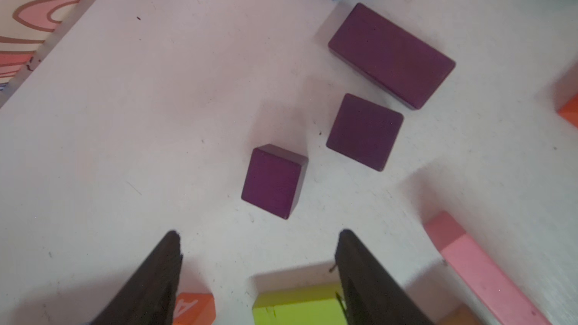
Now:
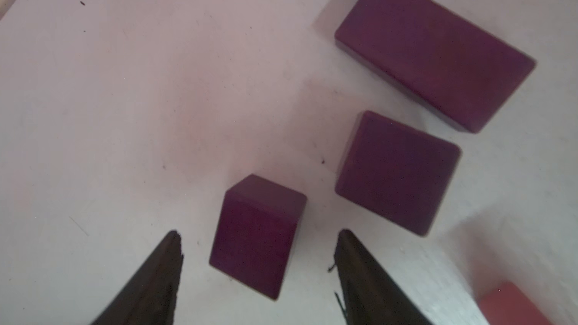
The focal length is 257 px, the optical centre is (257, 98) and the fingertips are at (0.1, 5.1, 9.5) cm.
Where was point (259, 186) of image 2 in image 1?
[275, 149]
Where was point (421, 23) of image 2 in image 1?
[384, 37]
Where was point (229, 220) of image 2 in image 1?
[253, 171]
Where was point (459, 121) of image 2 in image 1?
[408, 101]
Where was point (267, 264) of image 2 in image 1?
[281, 196]
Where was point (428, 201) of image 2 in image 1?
[384, 148]
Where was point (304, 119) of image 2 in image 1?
[306, 103]
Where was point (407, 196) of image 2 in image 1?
[371, 146]
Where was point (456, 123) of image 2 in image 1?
[407, 103]
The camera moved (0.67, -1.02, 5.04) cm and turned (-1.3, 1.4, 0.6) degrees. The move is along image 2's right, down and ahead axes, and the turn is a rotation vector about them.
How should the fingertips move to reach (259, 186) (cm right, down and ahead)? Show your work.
Match in image 1: (275, 149)
Lens distortion: small
Without the rotation = (275, 149) rotated by (1.3, -1.4, -0.6) degrees = (269, 143)
Shift in y = 143 − 186 = -43 px
Pixels from centre = 143 − 98 = 45 px
Depth = (focal length × move down − pixels from centre × move ahead) / shift = (257 × (-1.02) − 45 × 5.04) / (-43) = (-262.14 − 226.8) / (-43) = -488.94 / (-43) = 11.4 cm
Right of the camera ≈ 0.1 cm
Down from the camera ≈ 3.6 cm
From the fingertips = (right, down, depth) − fingertips = (0.1, 3.6, 11.4) − (0.1, 5.1, 9.5) = (0.0, -1.5, 1.9) cm
Between the fingers? no
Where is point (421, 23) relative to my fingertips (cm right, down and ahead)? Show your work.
Match in image 1: (384, 37)
Lens distortion: small
Without the rotation = (384, 37) rotated by (1.3, -1.4, -0.6) degrees = (376, 30)
Shift in x = 376 − 421 = -45 px
Pixels from centre = 376 − 257 = 119 px
Depth = (focal length × move right − pixels from centre × move ahead) / shift = (257 × 0.67 − 119 × 5.04) / (-45) = (172.19 − 599.76) / (-45) = -427.57 / (-45) = 9.5 cm
Right of the camera ≈ 6.1 cm
Down from the camera ≈ -2.6 cm
From the fingertips = (right, down, depth) − fingertips = (6.1, -2.6, 9.5) − (0.1, 5.1, 9.5) = (6.0, -7.7, 0.0) cm
Between the fingers? no
